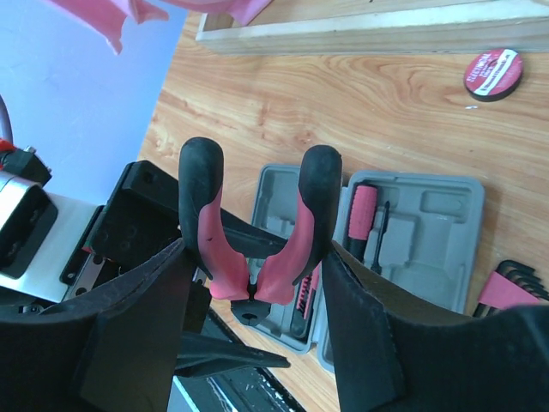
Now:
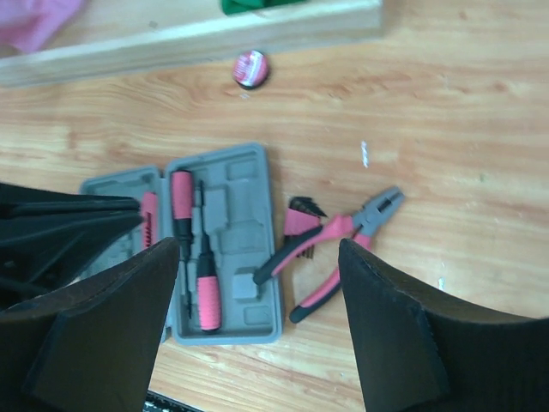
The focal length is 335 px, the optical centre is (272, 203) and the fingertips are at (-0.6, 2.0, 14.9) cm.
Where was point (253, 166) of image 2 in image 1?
[460, 203]
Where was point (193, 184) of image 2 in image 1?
[377, 203]
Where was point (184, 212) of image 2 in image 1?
[360, 233]
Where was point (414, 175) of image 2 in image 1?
out of view
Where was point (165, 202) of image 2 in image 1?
[341, 214]
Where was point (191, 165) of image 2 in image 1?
[381, 181]
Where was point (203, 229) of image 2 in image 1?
[376, 258]
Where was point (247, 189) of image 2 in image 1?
[443, 229]
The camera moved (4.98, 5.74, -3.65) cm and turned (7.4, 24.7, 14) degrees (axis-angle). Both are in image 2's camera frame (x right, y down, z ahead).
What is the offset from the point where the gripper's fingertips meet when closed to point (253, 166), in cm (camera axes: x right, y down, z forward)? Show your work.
Same point in image 1: (460, 203)
Lens distortion: small
Corrected for the turn = (460, 203) rotated by (-7.4, -24.7, -14) degrees = (300, 220)
Parallax in y = 220 - 166 = 54 px
Pixels from centre = 220 - 203 = 17 px
Depth = (focal length · move down - pixels from centre · move ahead) / parallax = (335 · 5.74 - 17 · (-3.65)) / 54 = (1922.9 - (-62.05)) / 54 = 1984.95 / 54 = 36.8 cm
Right of the camera = (x - centre x) · depth / focal length = (253 - 272) · 36.8 / 335 = -2.1 cm
Down from the camera = (y - centre y) · depth / focal length = (166 - 203) · 36.8 / 335 = -4.1 cm
From the fingertips = (right, down, depth) - fingertips = (-2.1, -4.1, 36.8) - (-0.6, 2.0, 14.9) = (-1.5, -6.1, 21.9) cm
Would closing now pinch that exact spot? no
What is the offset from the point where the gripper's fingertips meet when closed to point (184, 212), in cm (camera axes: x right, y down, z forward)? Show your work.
Same point in image 1: (360, 233)
Lens distortion: small
Corrected for the turn = (360, 233) rotated by (-7.4, -24.7, -14) degrees = (225, 272)
Parallax in y = 272 - 212 = 60 px
Pixels from centre = 272 - 203 = 69 px
Depth = (focal length · move down - pixels from centre · move ahead) / parallax = (335 · 5.74 - 69 · (-3.65)) / 60 = (1922.9 - (-251.85)) / 60 = 2174.75 / 60 = 36.2 cm
Right of the camera = (x - centre x) · depth / focal length = (184 - 272) · 36.2 / 335 = -9.5 cm
Down from the camera = (y - centre y) · depth / focal length = (212 - 203) · 36.2 / 335 = 1.0 cm
From the fingertips = (right, down, depth) - fingertips = (-9.5, 1.0, 36.2) - (-0.6, 2.0, 14.9) = (-8.9, -1.0, 21.3) cm
Would closing now pinch that exact spot? no
